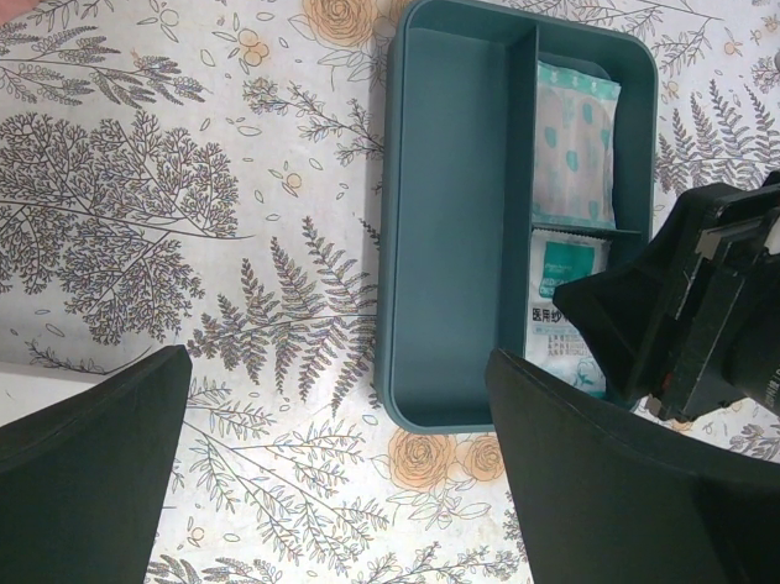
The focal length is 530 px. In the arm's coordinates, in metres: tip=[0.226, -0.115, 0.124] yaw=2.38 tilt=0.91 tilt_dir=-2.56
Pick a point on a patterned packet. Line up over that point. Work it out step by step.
Patterned packet: at (575, 95)
Where the gripper would land: (273, 330)
Offset right in the picture ≈ 0.172 m
Offset up in the picture ≈ 0.134 m
Picture right, in the arm's axes = (cos(yaw), sin(yaw)) = (cos(2.38), sin(2.38)) = (-0.724, 0.690)
Picture up, in the arm's axes = (-sin(yaw), cos(yaw)) = (-0.690, -0.724)
Move = offset right × picture right + offset up × picture up = 0.172 × (-0.724, 0.690) + 0.134 × (-0.690, -0.724) = (-0.217, 0.022) m
Target = tip + move = (0.226, -0.115) + (-0.217, 0.022) = (0.009, -0.093) m
Length of the move = √((-0.217)² + 0.022²) = 0.218 m
Already lined up (within 0.02 m)? 0.218 ≥ 0.02, so no
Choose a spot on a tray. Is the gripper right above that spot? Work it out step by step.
Tray: at (470, 46)
Where the gripper would land: (273, 330)
Offset right in the picture ≈ 0.107 m
Offset up in the picture ≈ 0.156 m
Picture right, in the arm's axes = (cos(yaw), sin(yaw)) = (cos(2.38), sin(2.38)) = (-0.724, 0.690)
Picture up, in the arm's axes = (-sin(yaw), cos(yaw)) = (-0.690, -0.724)
Move = offset right × picture right + offset up × picture up = 0.107 × (-0.724, 0.690) + 0.156 × (-0.690, -0.724) = (-0.185, -0.039) m
Target = tip + move = (0.226, -0.115) + (-0.185, -0.039) = (0.041, -0.154) m
Length of the move = √((-0.185)² + (-0.039)²) = 0.189 m
Lined up (within 0.02 m)? 0.189 ≥ 0.02, so no
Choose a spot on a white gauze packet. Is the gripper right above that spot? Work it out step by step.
White gauze packet: at (569, 256)
Where the gripper would land: (273, 330)
Offset right in the picture ≈ 0.168 m
Offset up in the picture ≈ 0.041 m
Picture right, in the arm's axes = (cos(yaw), sin(yaw)) = (cos(2.38), sin(2.38)) = (-0.724, 0.690)
Picture up, in the arm's axes = (-sin(yaw), cos(yaw)) = (-0.690, -0.724)
Move = offset right × picture right + offset up × picture up = 0.168 × (-0.724, 0.690) + 0.041 × (-0.690, -0.724) = (-0.150, 0.086) m
Target = tip + move = (0.226, -0.115) + (-0.150, 0.086) = (0.076, -0.029) m
Length of the move = √((-0.150)² + 0.086²) = 0.173 m
Lined up (within 0.02 m)? 0.173 ≥ 0.02, so no
